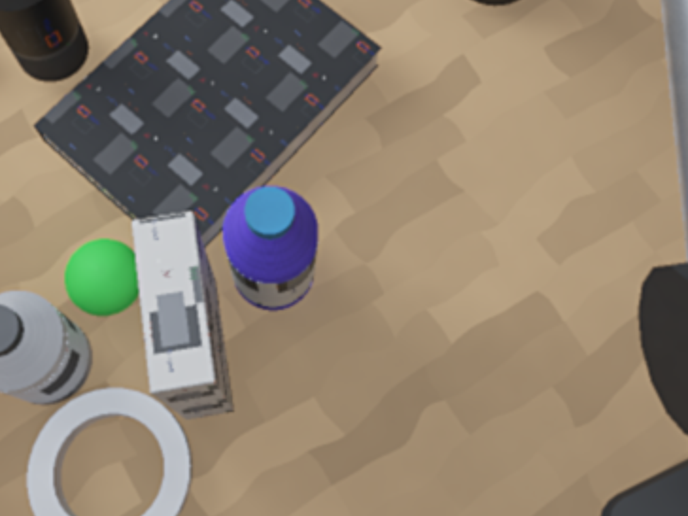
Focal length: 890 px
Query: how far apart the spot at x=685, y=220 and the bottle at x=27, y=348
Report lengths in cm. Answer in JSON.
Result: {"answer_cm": 39.2}
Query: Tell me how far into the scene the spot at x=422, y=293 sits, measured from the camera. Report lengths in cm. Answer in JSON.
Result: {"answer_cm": 68.7}
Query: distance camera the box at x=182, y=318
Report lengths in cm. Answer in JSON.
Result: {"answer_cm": 49.2}
